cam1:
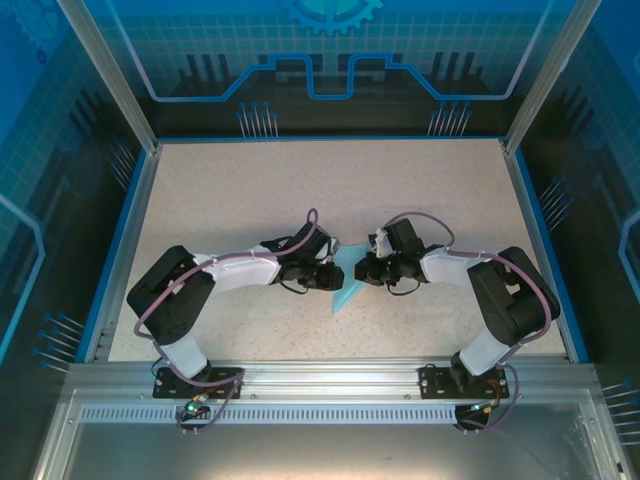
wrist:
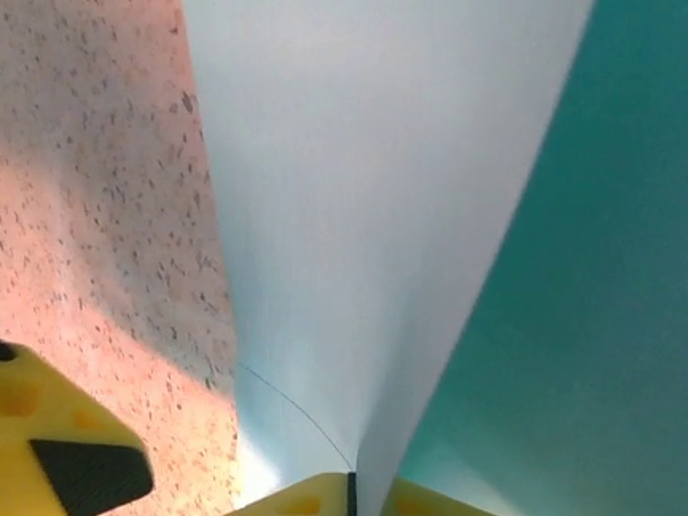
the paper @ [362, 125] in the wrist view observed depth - 108mm
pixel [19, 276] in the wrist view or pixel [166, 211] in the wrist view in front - pixel [166, 211] in the wrist view
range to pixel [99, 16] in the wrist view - 163mm
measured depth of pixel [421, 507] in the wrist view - 77mm
